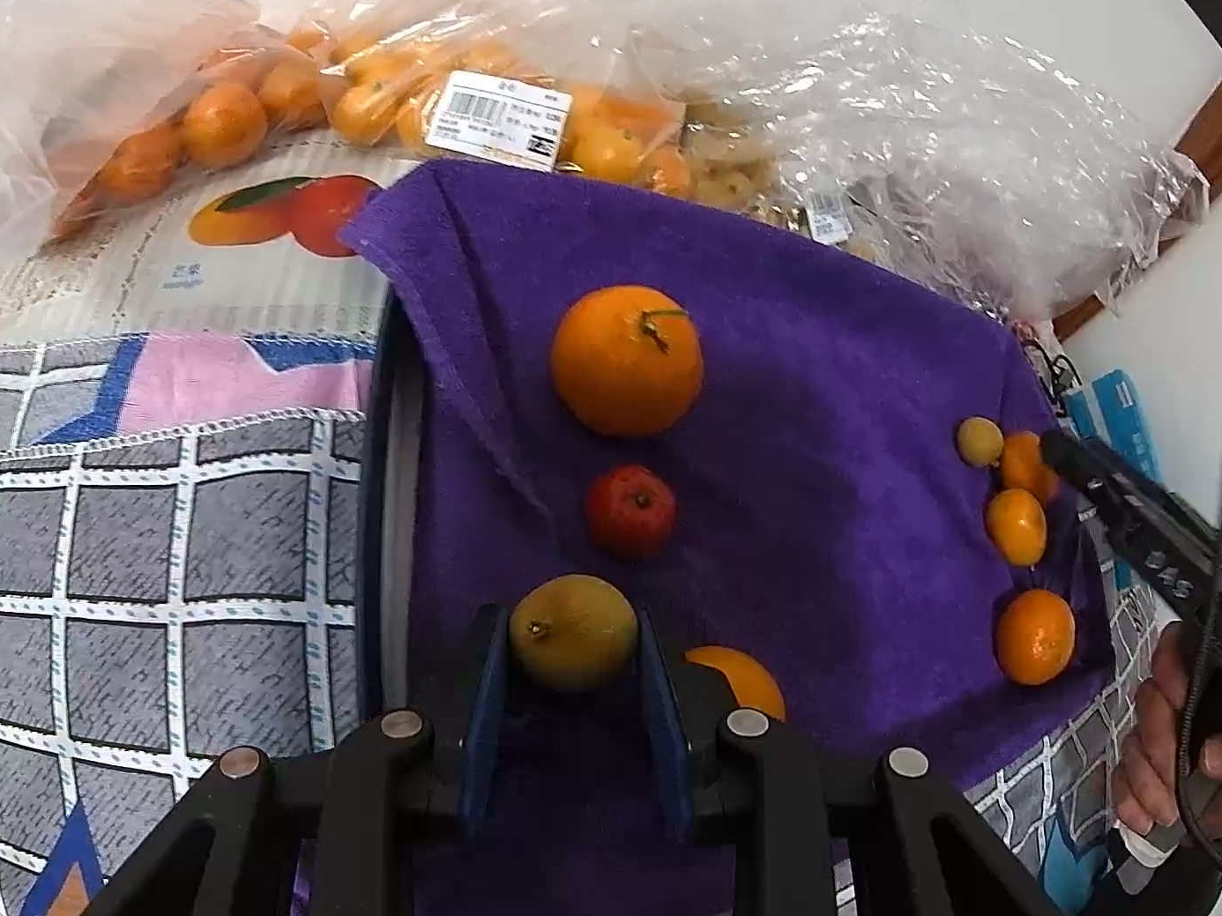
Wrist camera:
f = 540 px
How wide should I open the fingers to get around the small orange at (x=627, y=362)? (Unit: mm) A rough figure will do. It's about 40 mm across.
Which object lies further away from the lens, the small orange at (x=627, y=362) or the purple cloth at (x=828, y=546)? Looks like the purple cloth.
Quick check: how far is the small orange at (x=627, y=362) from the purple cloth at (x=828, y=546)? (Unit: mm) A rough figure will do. They're about 95 mm apart.
